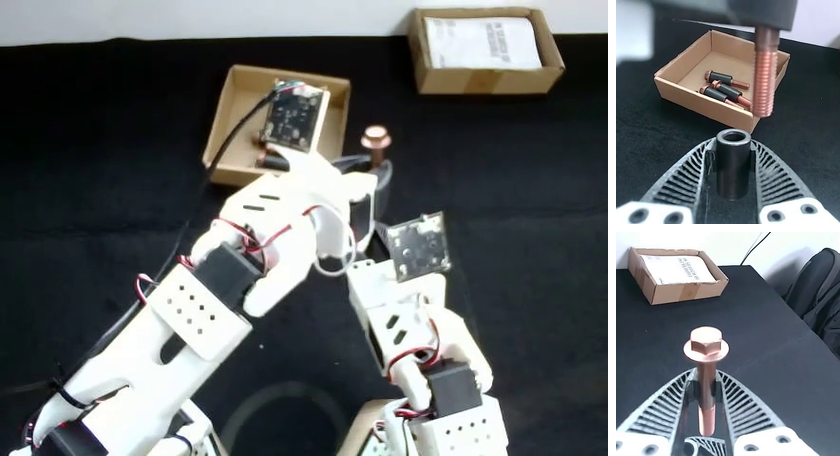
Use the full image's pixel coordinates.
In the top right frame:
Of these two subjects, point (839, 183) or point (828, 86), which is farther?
point (828, 86)

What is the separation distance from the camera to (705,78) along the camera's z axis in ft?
1.169

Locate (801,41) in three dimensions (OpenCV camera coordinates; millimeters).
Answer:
(159, -154, 452)

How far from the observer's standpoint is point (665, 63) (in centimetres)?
39.6

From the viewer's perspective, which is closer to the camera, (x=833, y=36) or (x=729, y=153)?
(x=729, y=153)

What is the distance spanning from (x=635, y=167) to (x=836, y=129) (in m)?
0.279

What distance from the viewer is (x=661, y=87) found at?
31.0cm

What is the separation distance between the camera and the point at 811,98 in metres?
0.348

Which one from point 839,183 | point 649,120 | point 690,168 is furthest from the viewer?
point 649,120

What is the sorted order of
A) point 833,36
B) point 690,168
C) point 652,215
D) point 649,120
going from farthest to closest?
point 833,36
point 649,120
point 690,168
point 652,215

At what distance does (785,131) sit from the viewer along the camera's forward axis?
0.994 feet

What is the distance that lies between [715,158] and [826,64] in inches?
14.68

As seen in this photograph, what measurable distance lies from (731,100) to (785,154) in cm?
11.5

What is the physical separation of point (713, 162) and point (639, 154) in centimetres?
18.7

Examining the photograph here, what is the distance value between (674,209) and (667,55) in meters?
0.380

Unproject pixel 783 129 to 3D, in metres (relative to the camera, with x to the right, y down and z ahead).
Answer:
(0.081, 0.025, 0.306)

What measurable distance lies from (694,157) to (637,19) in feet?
1.637

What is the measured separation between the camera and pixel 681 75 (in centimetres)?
35.6

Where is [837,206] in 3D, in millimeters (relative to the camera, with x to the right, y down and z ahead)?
(123, 106, 235)

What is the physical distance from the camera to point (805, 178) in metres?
0.257

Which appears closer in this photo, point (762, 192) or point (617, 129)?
point (762, 192)

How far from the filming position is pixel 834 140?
0.962 feet

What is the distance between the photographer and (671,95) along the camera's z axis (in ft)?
1.025
